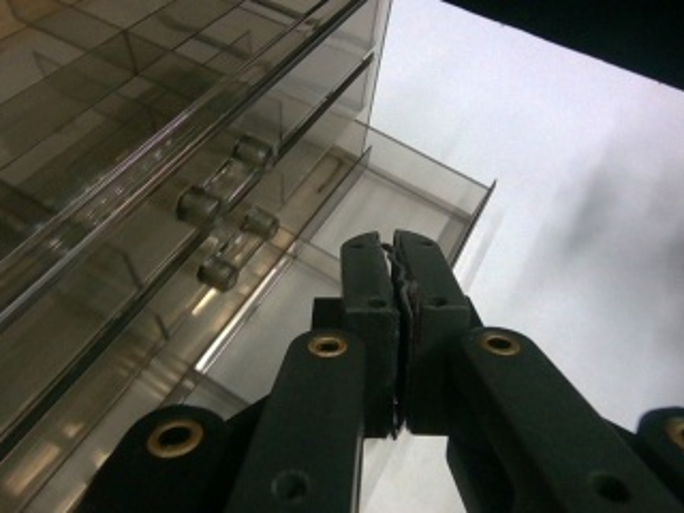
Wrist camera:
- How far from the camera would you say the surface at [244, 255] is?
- 6.4in.
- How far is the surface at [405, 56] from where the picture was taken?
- 13.0in.
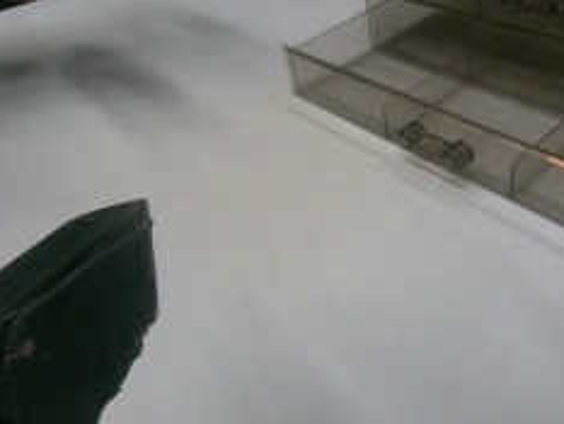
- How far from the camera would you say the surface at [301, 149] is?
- 10.3in.
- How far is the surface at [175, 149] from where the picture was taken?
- 11.2in.
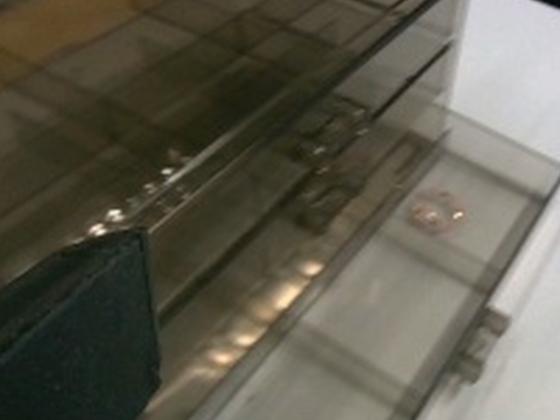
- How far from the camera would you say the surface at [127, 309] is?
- 3.3in.
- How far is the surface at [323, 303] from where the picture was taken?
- 10.5in.
